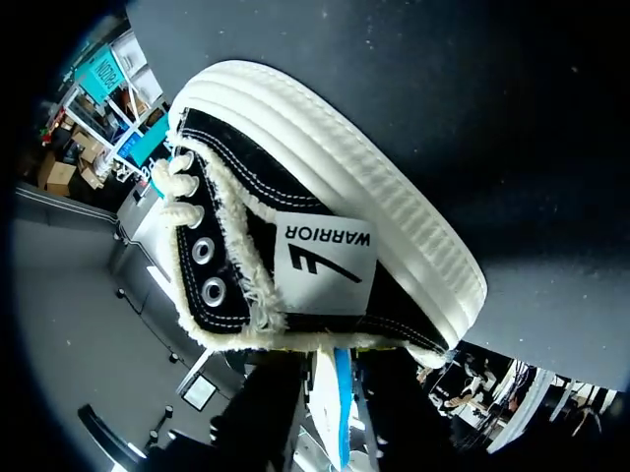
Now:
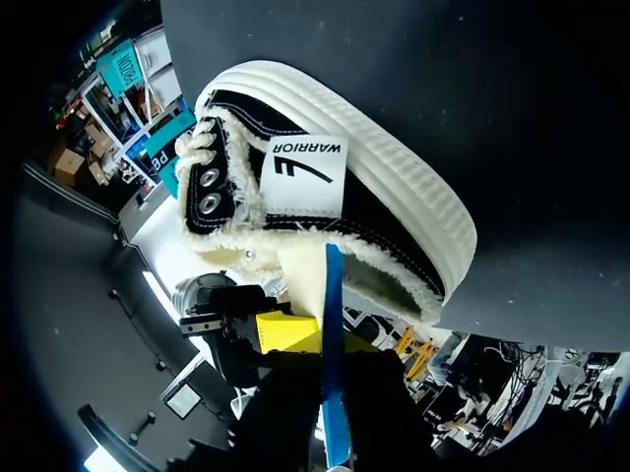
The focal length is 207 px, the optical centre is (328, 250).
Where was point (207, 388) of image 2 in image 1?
[222, 377]
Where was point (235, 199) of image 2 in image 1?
[246, 295]
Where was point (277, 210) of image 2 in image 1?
[298, 309]
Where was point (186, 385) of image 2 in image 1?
[200, 377]
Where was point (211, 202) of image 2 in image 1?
[214, 290]
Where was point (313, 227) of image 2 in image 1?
[339, 329]
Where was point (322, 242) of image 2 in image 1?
[347, 343]
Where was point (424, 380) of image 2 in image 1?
hidden
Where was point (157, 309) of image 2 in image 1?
[164, 301]
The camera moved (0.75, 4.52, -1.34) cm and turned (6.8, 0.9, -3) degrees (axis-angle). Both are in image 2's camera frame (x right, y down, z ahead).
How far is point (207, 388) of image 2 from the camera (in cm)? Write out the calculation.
Same point in image 1: (222, 377)
Lens distortion: too large to triangulate
Depth by eye ≈ 216.5 cm
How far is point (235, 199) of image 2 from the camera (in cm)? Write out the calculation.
Same point in image 1: (246, 295)
Lens distortion: too large to triangulate
Depth by eye ≈ 8.2 cm
